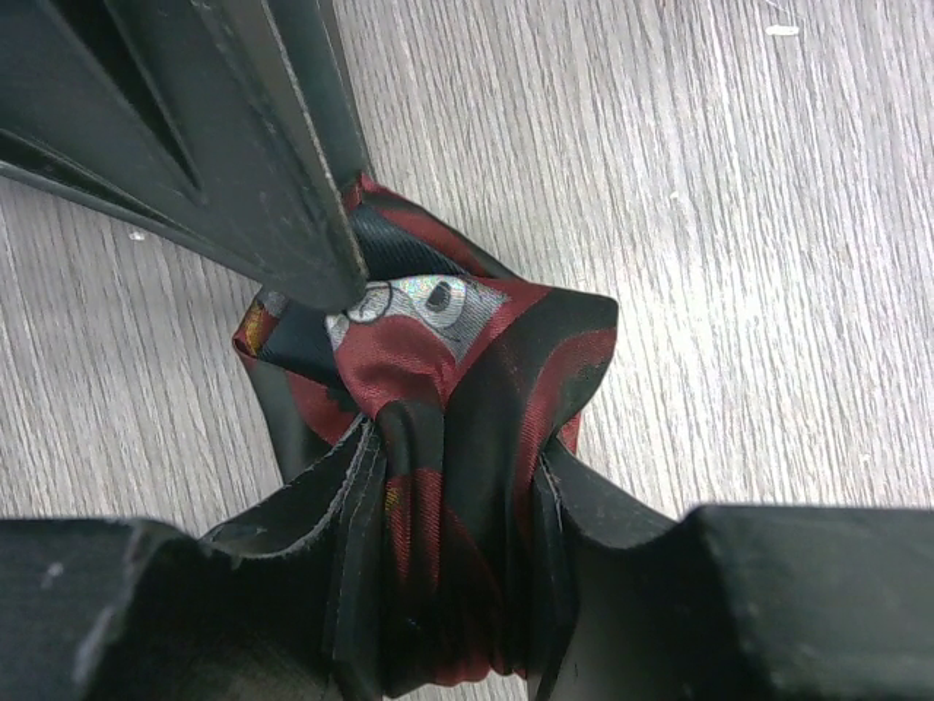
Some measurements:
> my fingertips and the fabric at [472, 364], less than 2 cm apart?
no
